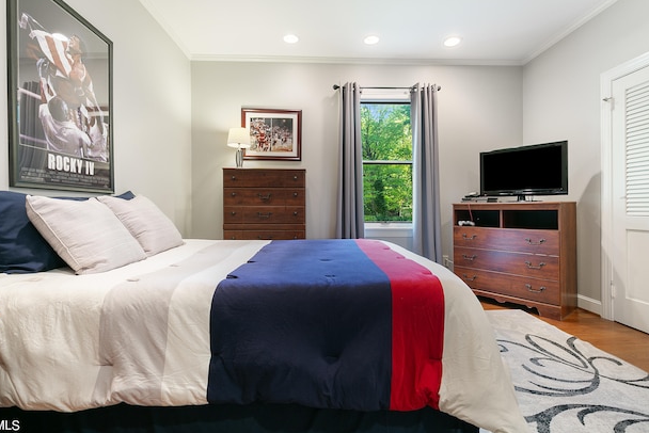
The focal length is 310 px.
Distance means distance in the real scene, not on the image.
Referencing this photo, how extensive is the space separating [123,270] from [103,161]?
1.22m

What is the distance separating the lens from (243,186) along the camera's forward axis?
323 centimetres

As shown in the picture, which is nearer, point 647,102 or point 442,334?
point 442,334

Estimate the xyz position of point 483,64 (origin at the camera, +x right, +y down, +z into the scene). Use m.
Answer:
(1.95, -1.87, 3.81)

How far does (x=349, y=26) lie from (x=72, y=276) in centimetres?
308

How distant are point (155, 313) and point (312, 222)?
112 inches

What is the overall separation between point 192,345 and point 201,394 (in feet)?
0.51

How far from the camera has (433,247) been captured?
3664 mm

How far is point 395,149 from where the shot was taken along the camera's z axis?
395 cm

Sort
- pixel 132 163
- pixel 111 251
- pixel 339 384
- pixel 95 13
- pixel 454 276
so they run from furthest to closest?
pixel 132 163 > pixel 95 13 > pixel 111 251 > pixel 454 276 > pixel 339 384

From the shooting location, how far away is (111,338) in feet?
3.29

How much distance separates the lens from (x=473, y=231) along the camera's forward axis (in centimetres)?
329

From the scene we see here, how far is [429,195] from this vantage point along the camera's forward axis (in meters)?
3.66

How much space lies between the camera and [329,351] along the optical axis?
1.01m

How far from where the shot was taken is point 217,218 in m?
3.79

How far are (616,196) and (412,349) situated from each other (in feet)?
9.24

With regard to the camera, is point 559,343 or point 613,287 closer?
point 559,343

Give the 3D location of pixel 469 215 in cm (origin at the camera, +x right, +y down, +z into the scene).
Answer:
(165, -1, 353)

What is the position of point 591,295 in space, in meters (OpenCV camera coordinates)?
(2.52, 0.75, 2.90)

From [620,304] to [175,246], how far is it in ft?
11.8

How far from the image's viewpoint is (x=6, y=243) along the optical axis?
4.12ft

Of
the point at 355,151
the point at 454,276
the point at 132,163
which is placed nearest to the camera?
the point at 454,276

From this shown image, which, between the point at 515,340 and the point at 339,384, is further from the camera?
the point at 515,340
